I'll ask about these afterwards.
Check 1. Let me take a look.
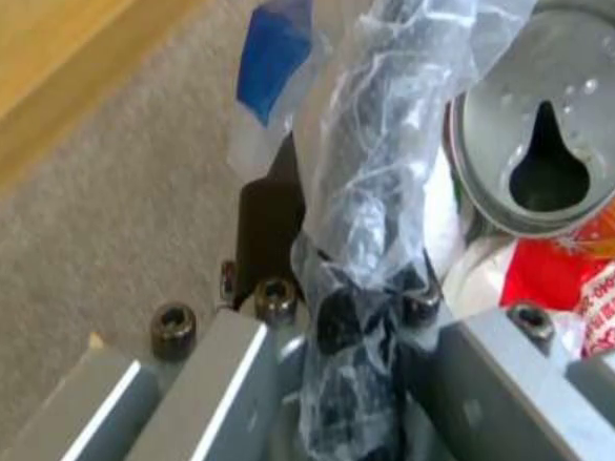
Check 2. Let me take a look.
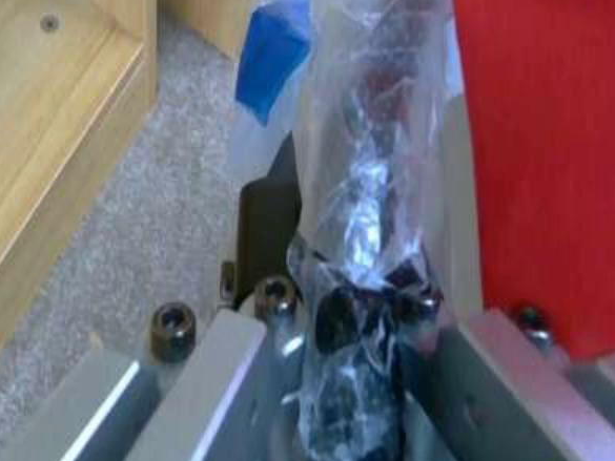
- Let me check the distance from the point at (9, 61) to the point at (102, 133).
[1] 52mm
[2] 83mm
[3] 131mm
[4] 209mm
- 2
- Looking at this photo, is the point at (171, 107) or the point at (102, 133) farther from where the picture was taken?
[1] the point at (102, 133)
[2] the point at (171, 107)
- 2
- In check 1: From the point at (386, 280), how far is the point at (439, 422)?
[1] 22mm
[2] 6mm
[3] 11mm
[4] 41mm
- 1
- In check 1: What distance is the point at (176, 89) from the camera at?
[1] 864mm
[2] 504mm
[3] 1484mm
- 2
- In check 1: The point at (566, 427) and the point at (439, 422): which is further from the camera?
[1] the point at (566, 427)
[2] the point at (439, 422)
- 2
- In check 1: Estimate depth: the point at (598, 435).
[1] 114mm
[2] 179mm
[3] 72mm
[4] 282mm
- 3
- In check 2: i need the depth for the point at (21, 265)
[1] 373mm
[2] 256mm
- 1
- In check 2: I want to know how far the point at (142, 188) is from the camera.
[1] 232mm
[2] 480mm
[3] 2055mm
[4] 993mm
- 2
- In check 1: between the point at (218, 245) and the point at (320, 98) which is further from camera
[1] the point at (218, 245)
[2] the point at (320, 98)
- 1
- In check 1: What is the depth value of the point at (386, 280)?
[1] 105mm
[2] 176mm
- 1
